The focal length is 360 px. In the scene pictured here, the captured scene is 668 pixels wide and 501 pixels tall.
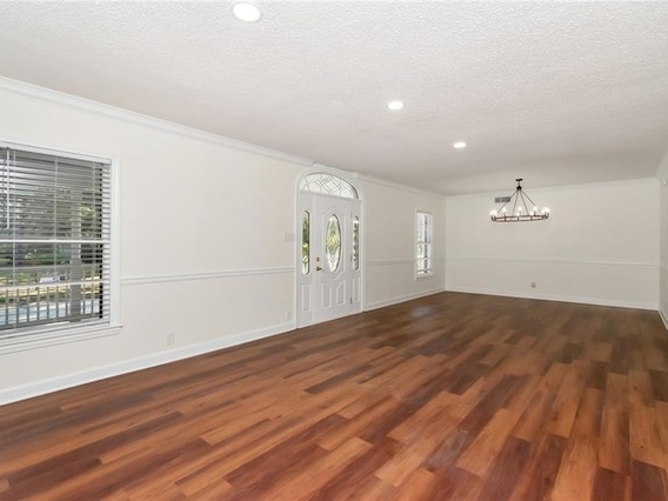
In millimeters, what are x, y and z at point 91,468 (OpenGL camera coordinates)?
(-1427, -1283, -2123)

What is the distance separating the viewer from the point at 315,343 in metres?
4.71

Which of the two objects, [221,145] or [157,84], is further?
[221,145]

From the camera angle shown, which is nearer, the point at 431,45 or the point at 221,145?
the point at 431,45

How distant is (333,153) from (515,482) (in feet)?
13.9

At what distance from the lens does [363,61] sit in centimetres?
251

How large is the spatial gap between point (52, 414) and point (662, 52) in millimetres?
5045

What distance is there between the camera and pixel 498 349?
4.42 metres

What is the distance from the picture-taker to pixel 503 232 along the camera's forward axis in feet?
28.7

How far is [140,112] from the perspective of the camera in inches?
141

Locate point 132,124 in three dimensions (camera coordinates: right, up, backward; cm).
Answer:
(-203, 128, -364)

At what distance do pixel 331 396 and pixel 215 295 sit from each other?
2.07 metres

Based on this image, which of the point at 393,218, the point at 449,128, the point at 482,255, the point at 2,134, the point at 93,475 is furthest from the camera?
the point at 482,255

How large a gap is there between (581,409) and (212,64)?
3859 millimetres

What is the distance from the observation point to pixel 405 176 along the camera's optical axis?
22.5 ft

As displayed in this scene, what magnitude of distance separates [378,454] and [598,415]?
1.82m

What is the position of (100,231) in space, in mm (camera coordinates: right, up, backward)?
(-2255, 187, -3490)

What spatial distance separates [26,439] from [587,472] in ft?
11.7

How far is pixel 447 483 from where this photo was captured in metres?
1.98

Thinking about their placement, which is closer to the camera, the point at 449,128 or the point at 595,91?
the point at 595,91

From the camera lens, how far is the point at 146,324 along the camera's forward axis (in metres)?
3.79

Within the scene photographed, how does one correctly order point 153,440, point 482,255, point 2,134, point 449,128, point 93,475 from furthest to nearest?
point 482,255
point 449,128
point 2,134
point 153,440
point 93,475

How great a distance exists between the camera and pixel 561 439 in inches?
95.3
